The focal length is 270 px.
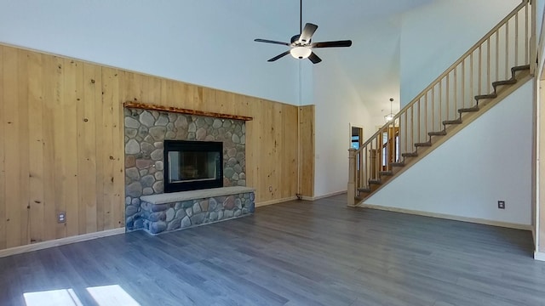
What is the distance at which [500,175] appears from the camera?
416 centimetres

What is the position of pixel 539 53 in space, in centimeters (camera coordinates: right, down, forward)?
(273, -102, 280)

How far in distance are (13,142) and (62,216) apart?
102 centimetres

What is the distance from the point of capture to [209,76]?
4957mm

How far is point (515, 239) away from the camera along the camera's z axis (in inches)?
139

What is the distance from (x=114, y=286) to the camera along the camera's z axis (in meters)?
2.33

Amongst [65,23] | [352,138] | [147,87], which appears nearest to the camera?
[65,23]

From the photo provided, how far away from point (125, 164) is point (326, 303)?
130 inches

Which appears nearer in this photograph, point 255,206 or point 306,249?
point 306,249

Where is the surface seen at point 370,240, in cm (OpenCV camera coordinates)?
(125, 112, 349)

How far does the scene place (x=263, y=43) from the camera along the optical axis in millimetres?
5828

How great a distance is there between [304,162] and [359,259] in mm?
4030

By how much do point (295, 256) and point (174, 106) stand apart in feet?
9.94

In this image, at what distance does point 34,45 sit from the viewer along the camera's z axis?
321 centimetres

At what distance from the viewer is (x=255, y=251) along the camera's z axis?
3.16 meters

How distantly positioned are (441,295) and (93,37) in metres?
4.76

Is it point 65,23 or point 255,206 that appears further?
point 255,206

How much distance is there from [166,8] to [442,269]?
5001 millimetres

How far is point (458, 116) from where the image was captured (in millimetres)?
5340

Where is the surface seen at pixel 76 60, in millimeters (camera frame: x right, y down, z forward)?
(-2521, -1187, 3520)

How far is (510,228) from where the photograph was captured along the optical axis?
4.06 metres

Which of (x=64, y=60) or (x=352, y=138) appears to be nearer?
(x=64, y=60)

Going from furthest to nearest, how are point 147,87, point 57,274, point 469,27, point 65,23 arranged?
point 469,27
point 147,87
point 65,23
point 57,274
